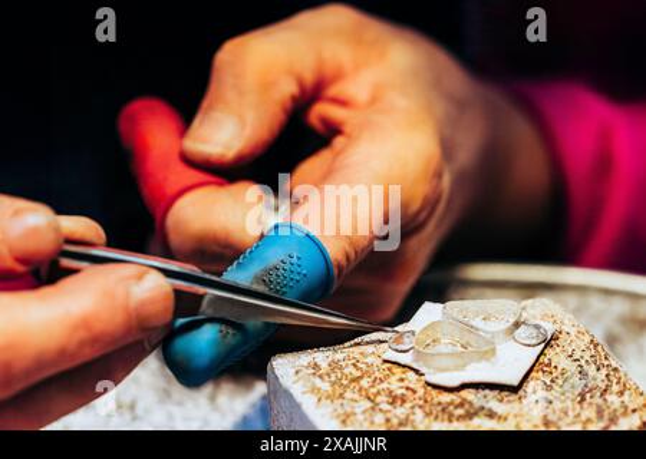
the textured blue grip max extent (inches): 1.9
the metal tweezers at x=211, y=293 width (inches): 0.3
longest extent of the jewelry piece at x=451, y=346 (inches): 0.8
